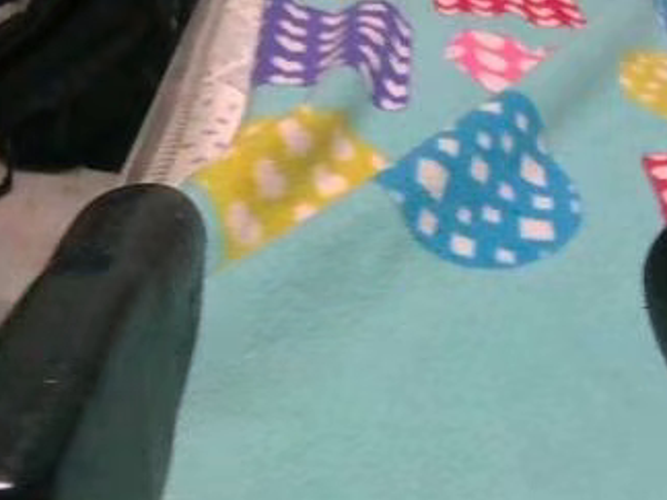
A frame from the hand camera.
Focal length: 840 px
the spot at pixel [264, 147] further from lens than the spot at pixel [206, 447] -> Yes.
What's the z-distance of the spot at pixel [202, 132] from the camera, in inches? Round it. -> Around 18 inches.
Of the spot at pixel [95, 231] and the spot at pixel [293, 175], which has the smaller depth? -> The spot at pixel [95, 231], I think.
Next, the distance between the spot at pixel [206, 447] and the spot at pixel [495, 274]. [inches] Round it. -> Around 6 inches.
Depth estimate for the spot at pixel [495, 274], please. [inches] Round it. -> Maybe 15 inches.
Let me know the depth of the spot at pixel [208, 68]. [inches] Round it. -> It's roughly 20 inches from the lens.
